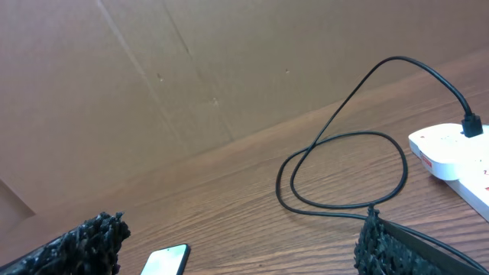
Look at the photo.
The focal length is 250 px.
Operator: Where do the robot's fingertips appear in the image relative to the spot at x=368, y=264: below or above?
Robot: above
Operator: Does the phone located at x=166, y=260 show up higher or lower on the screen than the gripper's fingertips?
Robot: lower
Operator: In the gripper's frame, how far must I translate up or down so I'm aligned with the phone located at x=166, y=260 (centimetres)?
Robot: 25.7 centimetres down
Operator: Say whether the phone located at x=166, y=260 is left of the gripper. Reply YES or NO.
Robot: YES
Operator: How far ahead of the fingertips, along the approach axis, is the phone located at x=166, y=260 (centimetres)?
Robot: roughly 19.1 centimetres
